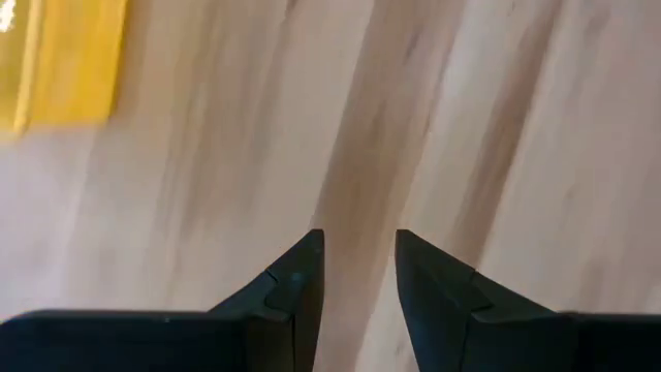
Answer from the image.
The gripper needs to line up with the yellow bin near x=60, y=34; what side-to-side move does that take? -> That's 4.8 inches left.
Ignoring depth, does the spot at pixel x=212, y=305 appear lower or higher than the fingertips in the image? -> The spot at pixel x=212, y=305 is lower in the image.
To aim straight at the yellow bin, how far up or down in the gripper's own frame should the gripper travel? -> Approximately 2.7 inches up.
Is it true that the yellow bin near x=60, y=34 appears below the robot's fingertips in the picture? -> No.
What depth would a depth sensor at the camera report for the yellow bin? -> I'd estimate 5.3 inches.
